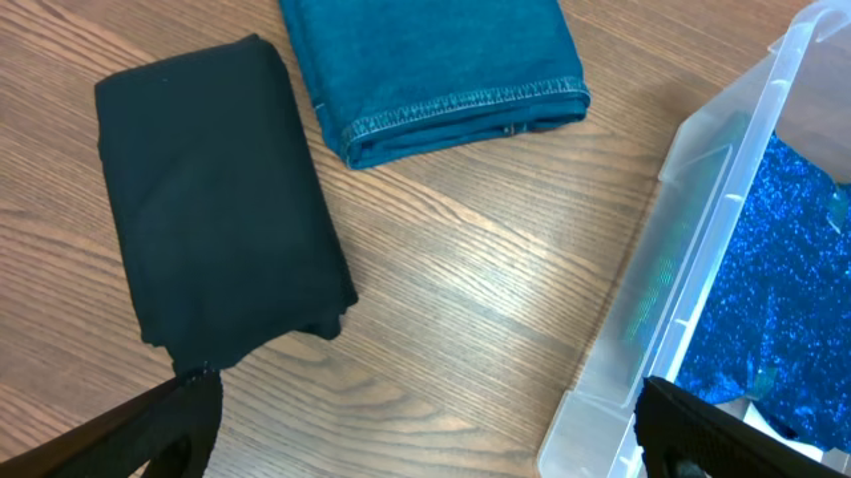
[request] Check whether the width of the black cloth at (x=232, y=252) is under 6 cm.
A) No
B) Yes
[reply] A
